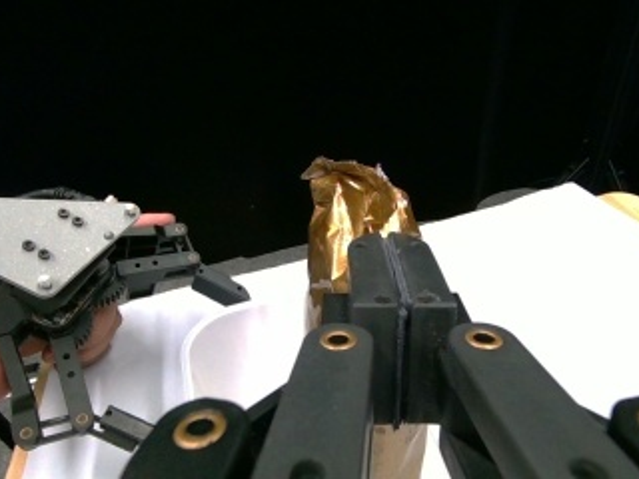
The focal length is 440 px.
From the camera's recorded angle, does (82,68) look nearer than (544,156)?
Yes

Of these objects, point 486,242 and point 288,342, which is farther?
point 486,242

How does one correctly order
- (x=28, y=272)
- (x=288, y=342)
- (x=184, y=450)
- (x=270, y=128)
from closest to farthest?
(x=184, y=450)
(x=28, y=272)
(x=288, y=342)
(x=270, y=128)

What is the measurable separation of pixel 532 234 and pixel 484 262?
0.065 meters

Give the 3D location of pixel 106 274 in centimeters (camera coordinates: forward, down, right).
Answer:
(26.2, 2.0, -12.4)

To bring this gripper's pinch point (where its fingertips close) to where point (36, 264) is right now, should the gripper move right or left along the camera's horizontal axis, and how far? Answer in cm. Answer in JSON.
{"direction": "left", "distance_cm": 14.3}

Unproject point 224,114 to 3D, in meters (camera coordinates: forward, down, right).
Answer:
(0.907, -0.257, -0.193)

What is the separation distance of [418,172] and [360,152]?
18.7 cm

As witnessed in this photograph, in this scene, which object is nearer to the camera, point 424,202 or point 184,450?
point 184,450

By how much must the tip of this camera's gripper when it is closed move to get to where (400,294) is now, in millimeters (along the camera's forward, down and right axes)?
(-26, 4, 0)

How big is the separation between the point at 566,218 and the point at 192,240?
852 millimetres

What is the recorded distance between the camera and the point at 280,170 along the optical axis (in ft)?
3.343

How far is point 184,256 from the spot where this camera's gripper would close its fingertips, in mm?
204

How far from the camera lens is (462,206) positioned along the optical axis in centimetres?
125.8

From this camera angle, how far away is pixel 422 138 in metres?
1.076

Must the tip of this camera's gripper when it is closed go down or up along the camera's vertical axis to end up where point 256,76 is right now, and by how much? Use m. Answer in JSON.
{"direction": "up", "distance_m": 0.333}

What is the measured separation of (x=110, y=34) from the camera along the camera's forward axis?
0.773 meters

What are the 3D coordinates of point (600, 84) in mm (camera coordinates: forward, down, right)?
(1100, -413, 748)

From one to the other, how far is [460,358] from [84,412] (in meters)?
0.222

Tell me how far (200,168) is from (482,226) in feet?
2.319

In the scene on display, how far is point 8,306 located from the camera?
0.232 metres

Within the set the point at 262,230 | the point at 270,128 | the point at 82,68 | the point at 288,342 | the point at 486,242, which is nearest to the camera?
the point at 288,342

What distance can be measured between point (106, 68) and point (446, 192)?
86.2 centimetres

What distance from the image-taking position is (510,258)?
36.5cm

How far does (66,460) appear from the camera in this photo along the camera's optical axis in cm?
26.0

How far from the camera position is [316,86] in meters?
0.924

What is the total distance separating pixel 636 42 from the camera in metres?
0.970
